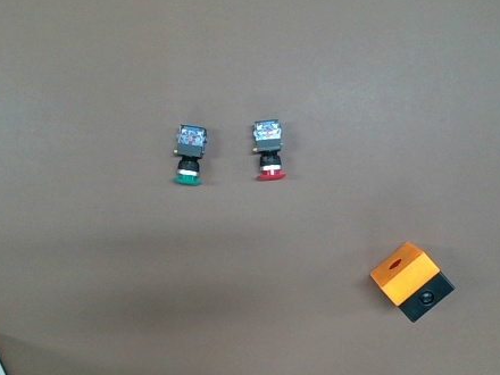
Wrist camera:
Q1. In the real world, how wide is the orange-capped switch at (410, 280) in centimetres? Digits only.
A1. 8.8

